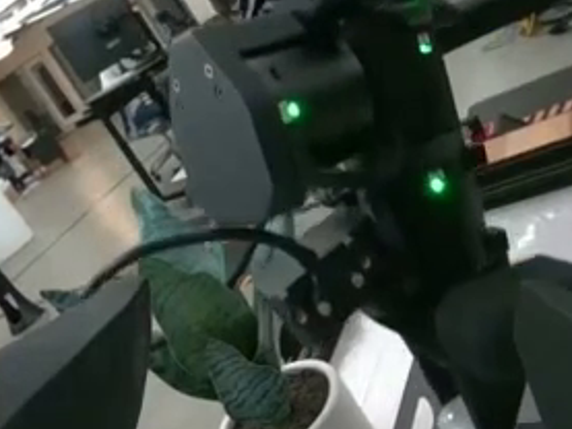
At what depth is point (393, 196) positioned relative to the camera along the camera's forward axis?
0.904ft

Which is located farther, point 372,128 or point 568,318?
point 372,128

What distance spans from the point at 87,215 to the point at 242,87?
179.75 inches

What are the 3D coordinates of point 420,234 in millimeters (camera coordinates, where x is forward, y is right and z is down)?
(282, 56, 8)

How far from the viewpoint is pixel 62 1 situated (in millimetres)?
4801

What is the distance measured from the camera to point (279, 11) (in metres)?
0.277

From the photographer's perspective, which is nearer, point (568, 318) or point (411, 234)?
point (568, 318)

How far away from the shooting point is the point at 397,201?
27.6cm

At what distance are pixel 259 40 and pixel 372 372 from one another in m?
0.378

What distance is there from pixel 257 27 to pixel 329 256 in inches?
3.82

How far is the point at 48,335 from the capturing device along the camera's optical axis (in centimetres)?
8.3

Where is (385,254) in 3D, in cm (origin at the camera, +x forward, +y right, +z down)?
(28.8, 4.2, 1.7)

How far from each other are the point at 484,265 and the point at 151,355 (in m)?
0.222

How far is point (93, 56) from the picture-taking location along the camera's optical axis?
4056 millimetres

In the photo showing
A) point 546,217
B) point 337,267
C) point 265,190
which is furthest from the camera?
point 546,217

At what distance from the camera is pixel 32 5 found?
185.71 inches

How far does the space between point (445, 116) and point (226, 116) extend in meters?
0.092

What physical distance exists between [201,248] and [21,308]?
3.782 metres

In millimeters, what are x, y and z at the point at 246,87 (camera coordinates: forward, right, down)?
(233, -14, -45)

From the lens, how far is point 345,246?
0.280 m

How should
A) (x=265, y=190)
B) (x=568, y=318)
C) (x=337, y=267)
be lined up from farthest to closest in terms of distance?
(x=337, y=267)
(x=265, y=190)
(x=568, y=318)

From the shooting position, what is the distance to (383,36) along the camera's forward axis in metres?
0.258

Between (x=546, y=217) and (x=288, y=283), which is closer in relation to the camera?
(x=288, y=283)
